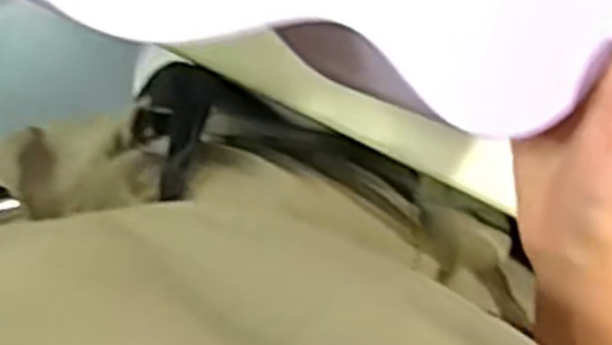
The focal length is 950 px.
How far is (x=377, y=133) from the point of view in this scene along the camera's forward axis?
19.00 inches

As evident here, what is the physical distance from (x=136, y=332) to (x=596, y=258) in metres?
0.21

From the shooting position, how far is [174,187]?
0.41 m

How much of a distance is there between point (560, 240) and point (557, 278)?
1.6cm

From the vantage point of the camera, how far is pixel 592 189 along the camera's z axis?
0.37 metres

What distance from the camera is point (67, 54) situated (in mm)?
1231

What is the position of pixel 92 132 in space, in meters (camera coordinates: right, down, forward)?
(-0.111, -0.022, 0.525)

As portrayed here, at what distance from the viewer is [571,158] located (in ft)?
1.26

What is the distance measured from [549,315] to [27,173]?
0.831 feet

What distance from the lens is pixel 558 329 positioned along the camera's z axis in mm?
391

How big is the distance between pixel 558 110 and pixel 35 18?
94.9cm

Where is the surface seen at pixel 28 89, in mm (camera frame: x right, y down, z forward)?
(-338, -105, 1233)

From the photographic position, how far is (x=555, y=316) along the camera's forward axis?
1.285ft

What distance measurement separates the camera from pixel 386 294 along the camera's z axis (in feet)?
0.96

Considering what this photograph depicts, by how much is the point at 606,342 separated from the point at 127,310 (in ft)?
0.70

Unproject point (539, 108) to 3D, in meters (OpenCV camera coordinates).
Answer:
(0.093, -0.025, 0.370)

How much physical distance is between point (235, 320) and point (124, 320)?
0.095 ft

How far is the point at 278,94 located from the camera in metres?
0.48
